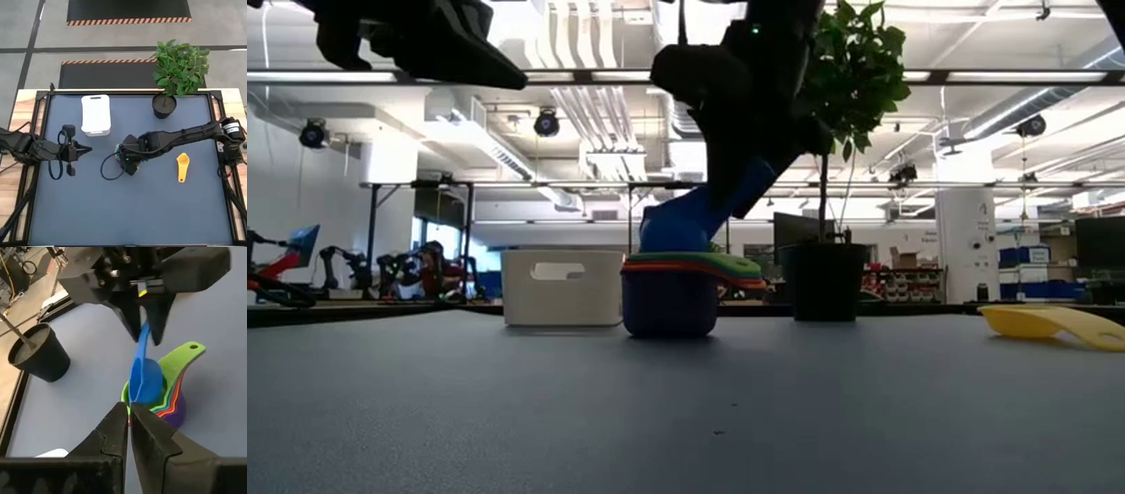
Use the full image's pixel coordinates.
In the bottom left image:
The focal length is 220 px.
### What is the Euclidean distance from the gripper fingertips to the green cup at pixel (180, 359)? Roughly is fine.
21 centimetres.

